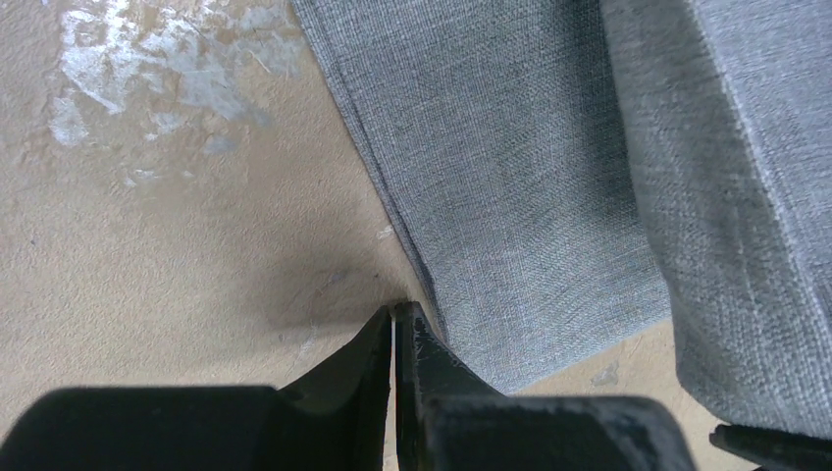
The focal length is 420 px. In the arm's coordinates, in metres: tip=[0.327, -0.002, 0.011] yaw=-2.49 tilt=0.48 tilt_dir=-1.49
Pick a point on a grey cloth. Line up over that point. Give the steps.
Grey cloth: pixel (472, 80)
Spot straight below the gripper: (398, 307)
Error right in the image: about 0.023 m
Error up in the image: about 0.076 m
Image right, in the arm's axes = (cos(yaw), sin(yaw)) = (cos(-2.49), sin(-2.49)) = (-0.795, -0.606)
Image up, in the arm's axes = (-sin(yaw), cos(yaw)) = (0.606, -0.795)
Move = error right * image right + error up * image up = 0.023 * (-0.795, -0.606) + 0.076 * (0.606, -0.795) = (0.028, -0.074) m
Target = tip + move = (0.327, -0.002) + (0.028, -0.074) = (0.355, -0.076) m
Distance to move = sqrt(0.028^2 + (-0.074)^2) = 0.079 m
Lined up to begin with (within 0.02 m)? 0.079 >= 0.02, so no
